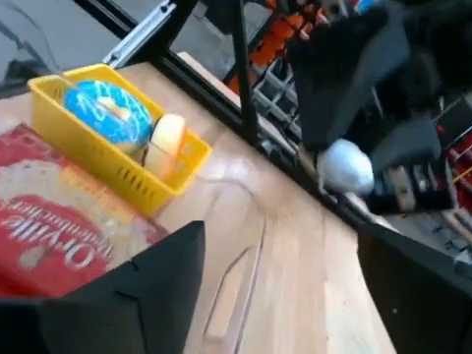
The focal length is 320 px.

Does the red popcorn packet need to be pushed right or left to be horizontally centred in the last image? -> Right
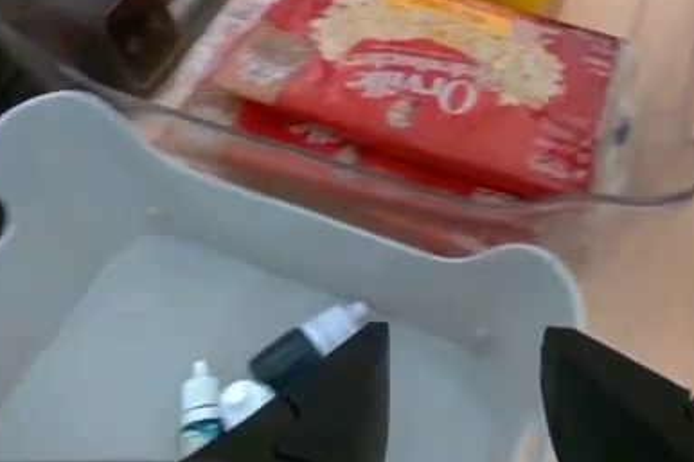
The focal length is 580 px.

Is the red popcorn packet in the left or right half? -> Right
